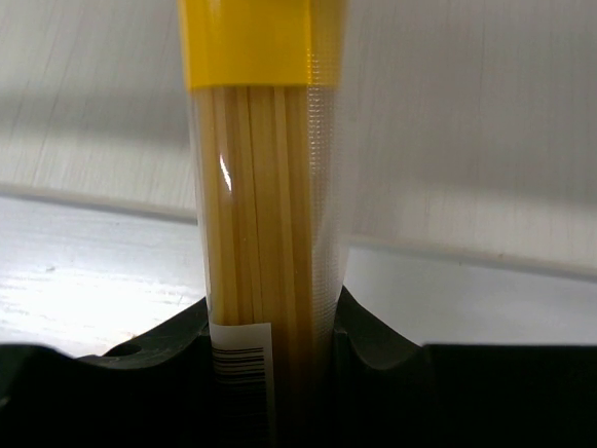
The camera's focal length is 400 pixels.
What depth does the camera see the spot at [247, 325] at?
7.8 cm
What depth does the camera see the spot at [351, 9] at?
22.0 cm
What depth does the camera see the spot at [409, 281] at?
25.7 cm
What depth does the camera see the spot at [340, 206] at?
19.7 cm
